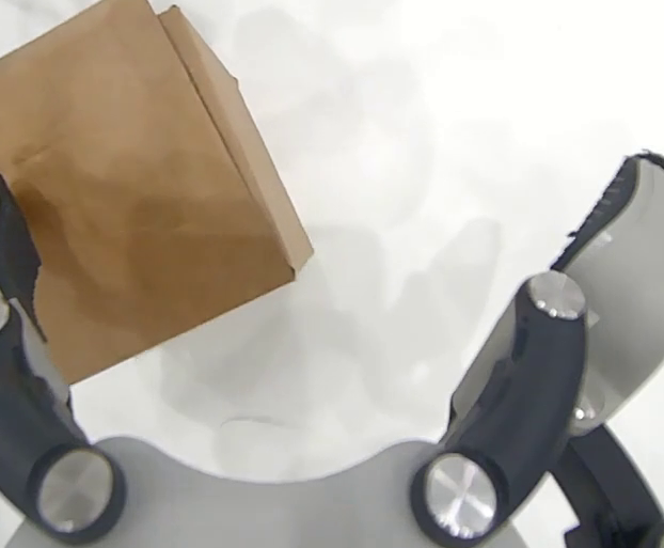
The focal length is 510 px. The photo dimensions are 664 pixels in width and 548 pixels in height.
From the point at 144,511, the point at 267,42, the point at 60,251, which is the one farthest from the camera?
the point at 267,42

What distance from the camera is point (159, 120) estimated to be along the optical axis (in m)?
0.117

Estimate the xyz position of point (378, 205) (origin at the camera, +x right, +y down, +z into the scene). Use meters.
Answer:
(0.016, -0.027, 0.213)

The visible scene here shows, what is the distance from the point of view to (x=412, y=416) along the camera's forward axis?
222mm

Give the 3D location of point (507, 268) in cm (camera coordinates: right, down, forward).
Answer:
(6.7, -0.2, 21.4)

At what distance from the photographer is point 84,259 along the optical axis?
129 millimetres

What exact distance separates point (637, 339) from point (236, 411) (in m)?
0.173

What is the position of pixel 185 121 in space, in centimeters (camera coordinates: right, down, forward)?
(-3.7, -3.6, 11.8)

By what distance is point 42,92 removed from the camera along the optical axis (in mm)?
111

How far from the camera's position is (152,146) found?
11.9 cm

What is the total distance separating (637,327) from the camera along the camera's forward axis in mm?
82

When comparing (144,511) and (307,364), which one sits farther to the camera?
(307,364)

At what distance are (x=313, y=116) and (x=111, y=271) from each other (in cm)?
11.1

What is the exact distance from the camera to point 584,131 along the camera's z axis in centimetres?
20.6

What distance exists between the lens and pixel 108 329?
0.144m

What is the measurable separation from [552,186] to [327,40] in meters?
0.110

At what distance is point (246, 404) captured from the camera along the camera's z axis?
224 millimetres

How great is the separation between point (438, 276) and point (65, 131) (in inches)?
5.88

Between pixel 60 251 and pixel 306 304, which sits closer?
pixel 60 251

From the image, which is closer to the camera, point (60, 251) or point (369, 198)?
point (60, 251)

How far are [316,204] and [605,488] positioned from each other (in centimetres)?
15.2

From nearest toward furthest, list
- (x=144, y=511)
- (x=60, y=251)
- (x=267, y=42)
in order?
(x=144, y=511), (x=60, y=251), (x=267, y=42)

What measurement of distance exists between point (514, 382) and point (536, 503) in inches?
6.91
